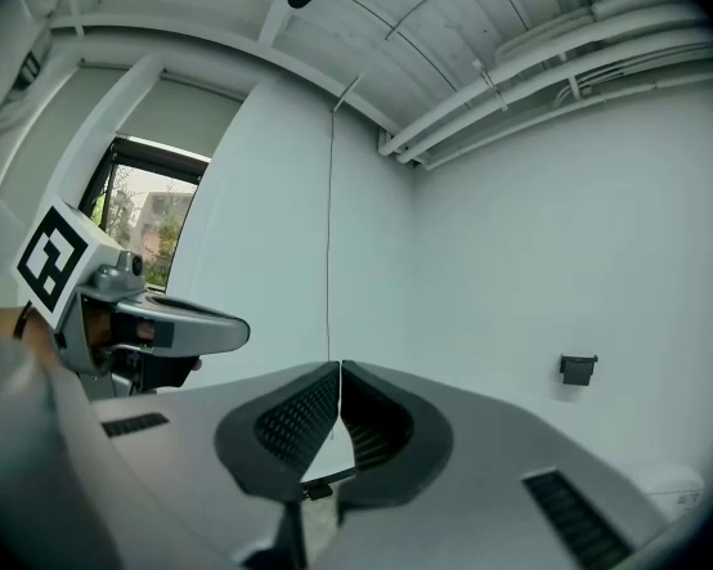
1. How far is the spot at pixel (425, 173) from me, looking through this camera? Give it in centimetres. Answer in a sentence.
The z-distance from the camera to the spot at pixel (425, 173) is 167 centimetres.
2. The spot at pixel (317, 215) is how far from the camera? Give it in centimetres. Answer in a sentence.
Along the camera's viewing axis, the spot at pixel (317, 215) is 112 centimetres out.
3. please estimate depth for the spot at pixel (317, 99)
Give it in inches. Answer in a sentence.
From the lens, the spot at pixel (317, 99) is about 45 inches away.
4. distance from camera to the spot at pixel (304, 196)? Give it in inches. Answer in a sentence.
In this image, the depth of the spot at pixel (304, 196) is roughly 42 inches.
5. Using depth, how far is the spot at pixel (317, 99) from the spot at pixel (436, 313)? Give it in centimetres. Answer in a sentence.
The direct distance between the spot at pixel (317, 99) and the spot at pixel (436, 313) works out to 194 centimetres.
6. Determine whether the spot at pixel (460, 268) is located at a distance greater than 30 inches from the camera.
Yep
